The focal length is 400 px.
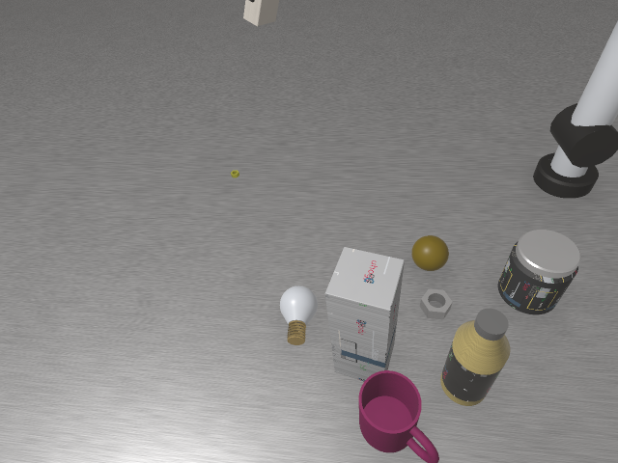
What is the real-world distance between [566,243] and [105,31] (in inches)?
68.21

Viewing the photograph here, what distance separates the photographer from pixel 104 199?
85.3 centimetres

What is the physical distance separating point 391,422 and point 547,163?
1.818 ft

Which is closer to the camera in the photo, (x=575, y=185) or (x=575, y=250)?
(x=575, y=250)

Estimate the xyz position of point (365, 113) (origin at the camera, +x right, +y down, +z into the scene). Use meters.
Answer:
(0.139, -0.290, 0.979)

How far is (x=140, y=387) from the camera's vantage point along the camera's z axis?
0.560m

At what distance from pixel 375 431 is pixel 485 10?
141.4 centimetres

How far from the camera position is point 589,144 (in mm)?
641

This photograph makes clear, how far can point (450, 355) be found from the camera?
0.465 meters

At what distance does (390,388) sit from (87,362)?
443mm

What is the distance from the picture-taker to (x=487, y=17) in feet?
4.235

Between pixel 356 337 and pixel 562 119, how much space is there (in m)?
0.541

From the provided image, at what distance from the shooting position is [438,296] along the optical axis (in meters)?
0.595

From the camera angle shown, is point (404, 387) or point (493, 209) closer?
point (404, 387)

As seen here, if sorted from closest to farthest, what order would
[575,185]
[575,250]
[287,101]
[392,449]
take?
[392,449], [575,250], [575,185], [287,101]

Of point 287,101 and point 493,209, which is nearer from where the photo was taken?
point 493,209

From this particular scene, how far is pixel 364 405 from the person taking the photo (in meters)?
0.501

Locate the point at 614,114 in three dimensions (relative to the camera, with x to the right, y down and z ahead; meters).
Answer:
(0.473, -0.182, 0.617)

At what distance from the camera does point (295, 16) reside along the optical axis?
1465 mm

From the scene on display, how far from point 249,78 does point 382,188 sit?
61.4 centimetres

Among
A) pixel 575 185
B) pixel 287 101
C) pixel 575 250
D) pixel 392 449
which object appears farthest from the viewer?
pixel 287 101

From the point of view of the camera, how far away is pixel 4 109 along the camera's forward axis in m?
1.189

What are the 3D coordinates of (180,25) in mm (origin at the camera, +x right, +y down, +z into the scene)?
(-492, -787, 1524)
